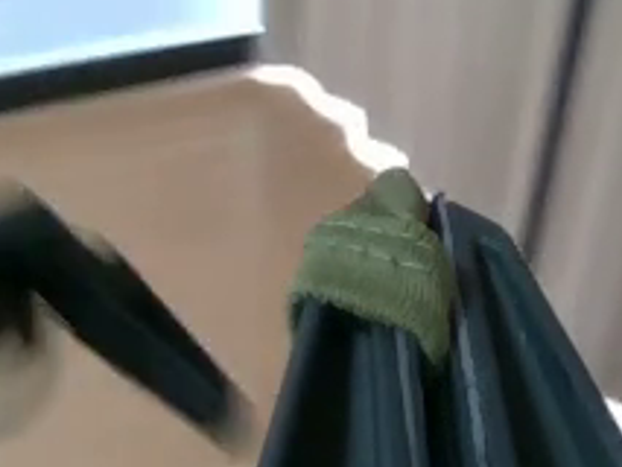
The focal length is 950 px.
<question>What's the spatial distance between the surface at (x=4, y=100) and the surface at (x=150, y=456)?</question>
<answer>1.047 m</answer>
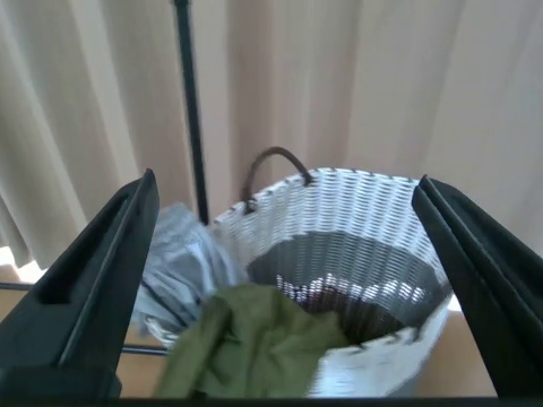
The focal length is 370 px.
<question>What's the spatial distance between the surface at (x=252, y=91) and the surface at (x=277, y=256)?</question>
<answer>0.349 m</answer>
